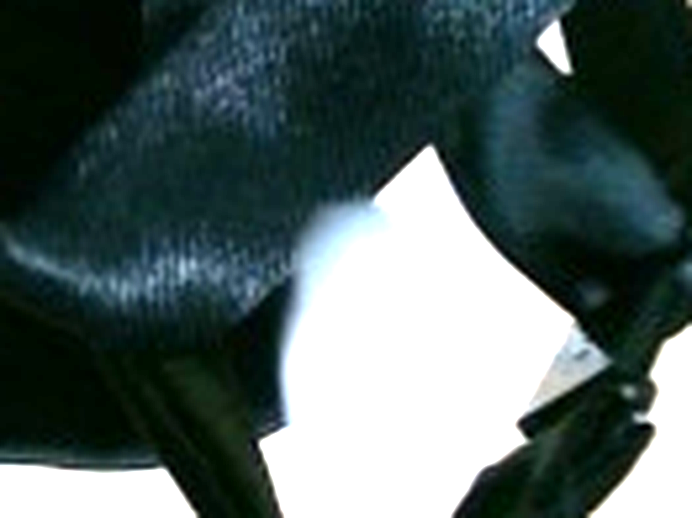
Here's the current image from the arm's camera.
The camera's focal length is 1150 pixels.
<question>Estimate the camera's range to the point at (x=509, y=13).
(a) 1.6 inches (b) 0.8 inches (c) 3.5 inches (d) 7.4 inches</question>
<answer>c</answer>
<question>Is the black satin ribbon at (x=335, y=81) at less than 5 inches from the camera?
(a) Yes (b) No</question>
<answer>a</answer>
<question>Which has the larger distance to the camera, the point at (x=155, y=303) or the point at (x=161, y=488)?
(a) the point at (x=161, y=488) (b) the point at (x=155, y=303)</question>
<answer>a</answer>
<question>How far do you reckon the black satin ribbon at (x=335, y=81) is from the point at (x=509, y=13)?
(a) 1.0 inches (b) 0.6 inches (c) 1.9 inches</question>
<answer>b</answer>
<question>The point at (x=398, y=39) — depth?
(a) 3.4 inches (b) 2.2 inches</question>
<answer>a</answer>
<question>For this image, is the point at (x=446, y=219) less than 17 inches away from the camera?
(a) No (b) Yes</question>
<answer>b</answer>
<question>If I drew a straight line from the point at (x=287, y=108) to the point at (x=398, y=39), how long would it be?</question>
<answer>0.4 inches</answer>
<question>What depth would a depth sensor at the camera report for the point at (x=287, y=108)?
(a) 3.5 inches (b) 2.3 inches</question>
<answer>a</answer>
